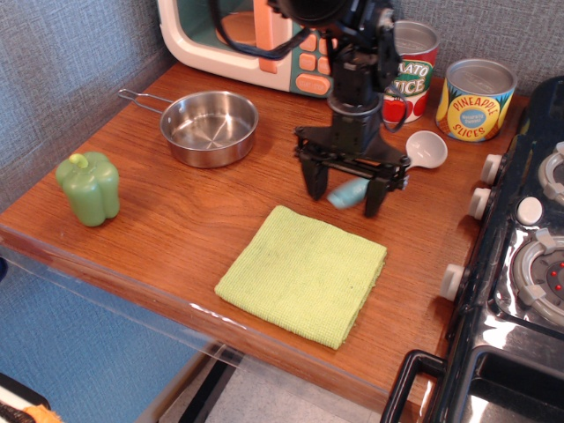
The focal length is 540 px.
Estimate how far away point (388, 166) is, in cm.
44.2
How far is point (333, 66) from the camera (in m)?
0.41
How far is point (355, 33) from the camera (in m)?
0.33
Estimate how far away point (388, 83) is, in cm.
40.3
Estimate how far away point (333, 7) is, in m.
0.29
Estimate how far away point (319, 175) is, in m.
0.48
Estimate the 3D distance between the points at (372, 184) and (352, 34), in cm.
14.0
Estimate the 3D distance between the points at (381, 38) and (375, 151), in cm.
10.6
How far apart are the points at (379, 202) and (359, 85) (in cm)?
10.8
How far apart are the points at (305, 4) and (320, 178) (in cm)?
20.7
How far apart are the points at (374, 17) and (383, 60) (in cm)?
4.1
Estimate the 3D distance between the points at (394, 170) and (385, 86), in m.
0.08
